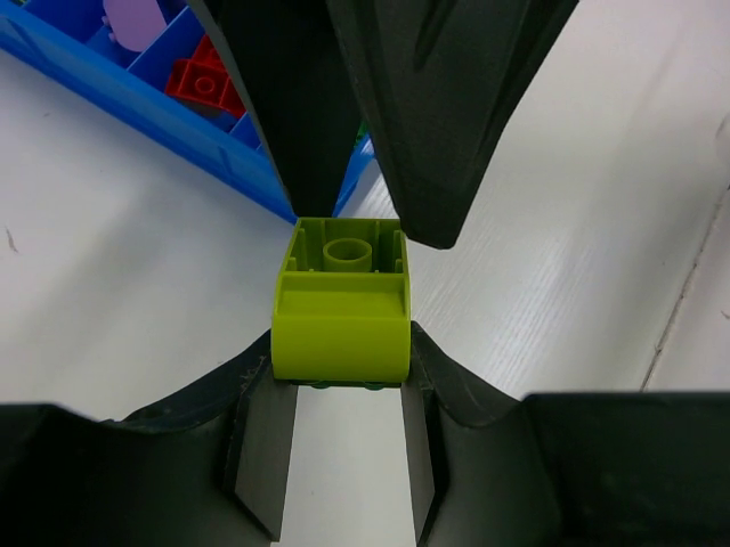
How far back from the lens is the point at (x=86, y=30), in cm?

Around 35.7 centimetres.

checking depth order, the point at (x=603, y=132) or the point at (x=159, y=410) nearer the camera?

Looks like the point at (x=159, y=410).

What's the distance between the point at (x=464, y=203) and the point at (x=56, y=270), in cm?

Close to 34.1 centimetres.

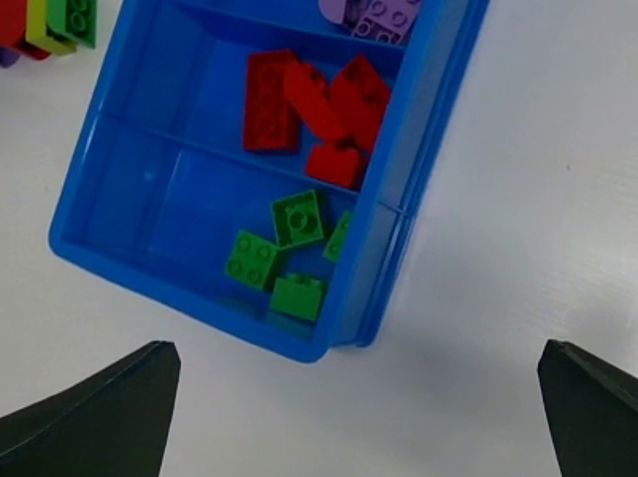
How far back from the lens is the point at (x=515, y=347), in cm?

Around 34.9 centimetres.

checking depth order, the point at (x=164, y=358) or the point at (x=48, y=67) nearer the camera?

Looks like the point at (x=164, y=358).

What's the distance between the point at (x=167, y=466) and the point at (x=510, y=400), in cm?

Close to 24.2 centimetres.

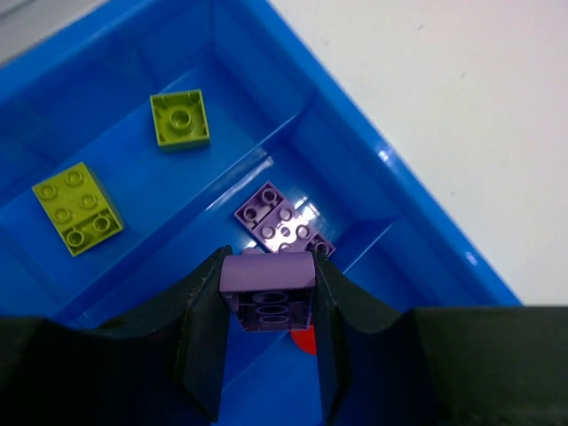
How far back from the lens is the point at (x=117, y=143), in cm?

Around 22.3 centimetres.

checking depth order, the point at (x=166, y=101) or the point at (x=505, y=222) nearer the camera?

Looks like the point at (x=166, y=101).

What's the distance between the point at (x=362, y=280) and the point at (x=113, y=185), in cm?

Close to 17.8 centimetres.

